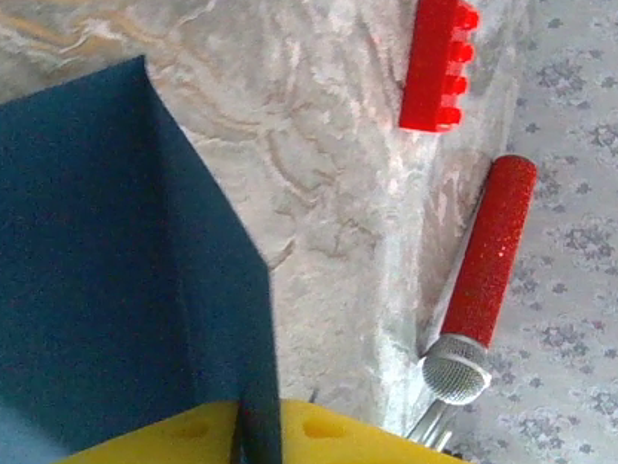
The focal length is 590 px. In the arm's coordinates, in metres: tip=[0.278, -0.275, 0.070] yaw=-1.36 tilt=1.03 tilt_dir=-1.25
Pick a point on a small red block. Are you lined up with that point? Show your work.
Small red block: pixel (441, 49)
Spot straight below the gripper: (25, 335)
Error right in the picture ≈ 0.228 m
Error up in the picture ≈ 0.041 m
Picture right, in the arm's axes = (cos(yaw), sin(yaw)) = (cos(-1.36), sin(-1.36)) = (0.209, -0.978)
Picture up, in the arm's axes = (-sin(yaw), cos(yaw)) = (0.978, 0.209)
Move = error right × picture right + error up × picture up = 0.228 × (0.209, -0.978) + 0.041 × (0.978, 0.209) = (0.088, -0.214) m
Target = tip + move = (0.278, -0.275) + (0.088, -0.214) = (0.366, -0.489) m
Length of the move = √(0.088² + (-0.214)²) = 0.231 m
Lined up (within 0.02 m)? 0.231 ≥ 0.02, so no
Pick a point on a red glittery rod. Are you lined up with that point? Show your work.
Red glittery rod: pixel (482, 283)
Spot straight below the gripper: (25, 335)
Error right in the picture ≈ 0.405 m
Error up in the picture ≈ -0.157 m (measured in the arm's xy plane; from this camera angle, the point appears above the landing spot)
Picture right, in the arm's axes = (cos(yaw), sin(yaw)) = (cos(-1.36), sin(-1.36)) = (0.209, -0.978)
Picture up, in the arm's axes = (-sin(yaw), cos(yaw)) = (0.978, 0.209)
Move = error right × picture right + error up × picture up = 0.405 × (0.209, -0.978) + (-0.157) × (0.978, 0.209) = (-0.069, -0.429) m
Target = tip + move = (0.278, -0.275) + (-0.069, -0.429) = (0.209, -0.704) m
Length of the move = √((-0.069)² + (-0.429)²) = 0.435 m
Lined up (within 0.02 m)? 0.435 ≥ 0.02, so no
